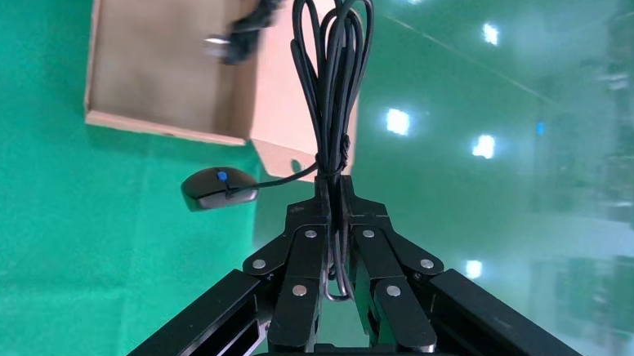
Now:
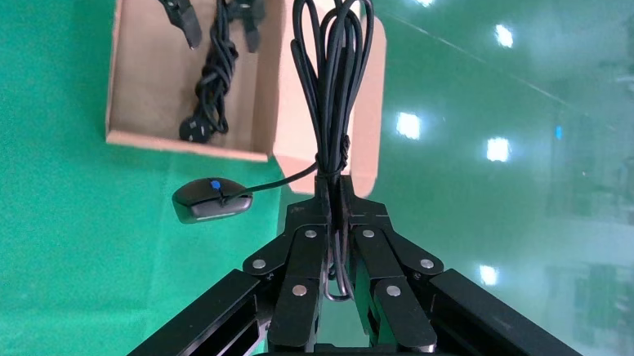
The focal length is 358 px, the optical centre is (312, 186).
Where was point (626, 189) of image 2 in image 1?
[607, 186]
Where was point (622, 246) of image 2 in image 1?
[603, 242]
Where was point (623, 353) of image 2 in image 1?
[601, 344]
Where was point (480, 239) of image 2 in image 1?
[461, 231]
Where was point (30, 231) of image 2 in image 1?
[9, 209]
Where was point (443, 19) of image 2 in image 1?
[429, 15]
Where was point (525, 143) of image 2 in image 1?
[509, 138]
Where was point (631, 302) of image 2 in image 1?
[609, 294]
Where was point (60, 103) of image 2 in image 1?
[41, 84]
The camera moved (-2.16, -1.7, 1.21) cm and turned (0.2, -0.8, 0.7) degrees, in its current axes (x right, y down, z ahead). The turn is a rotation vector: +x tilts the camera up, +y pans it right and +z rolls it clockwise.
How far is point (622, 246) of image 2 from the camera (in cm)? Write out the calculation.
In image 1: (603, 242)
Lens distortion: small
Without the rotation = (603, 242) rotated by (-0.2, 0.8, -0.7) degrees = (612, 240)
Shift in x = 612 - 622 = -10 px
Pixels from centre = 612 - 312 = 300 px
Depth = (focal length · move right - pixels from centre · move ahead) / shift = (358 · (-2.16) - 300 · 1.21) / (-10) = (-773.28 - 363) / (-10) = -1136.28 / (-10) = 113.6 cm
